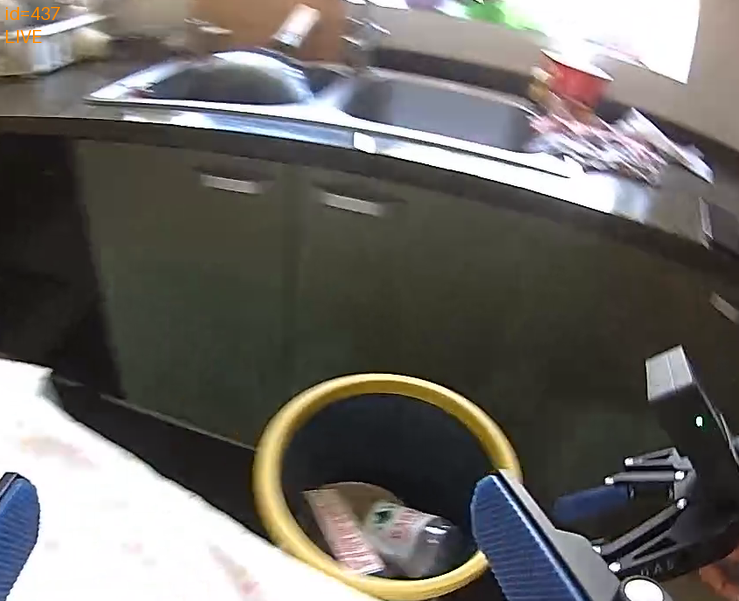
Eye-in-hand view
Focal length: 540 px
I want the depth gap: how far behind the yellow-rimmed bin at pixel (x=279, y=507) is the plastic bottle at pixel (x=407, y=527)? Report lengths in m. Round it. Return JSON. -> {"estimate_m": 0.09}
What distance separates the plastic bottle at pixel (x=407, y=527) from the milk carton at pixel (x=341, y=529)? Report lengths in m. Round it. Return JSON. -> {"estimate_m": 0.07}
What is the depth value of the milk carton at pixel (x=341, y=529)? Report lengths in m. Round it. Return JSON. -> {"estimate_m": 0.50}
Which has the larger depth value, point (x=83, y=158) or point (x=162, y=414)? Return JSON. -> {"estimate": "point (x=162, y=414)"}
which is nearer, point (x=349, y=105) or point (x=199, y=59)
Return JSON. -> {"estimate": "point (x=349, y=105)"}
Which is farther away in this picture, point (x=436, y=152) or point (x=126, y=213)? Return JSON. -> {"estimate": "point (x=126, y=213)"}
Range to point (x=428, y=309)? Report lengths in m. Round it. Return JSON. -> {"estimate_m": 0.83}
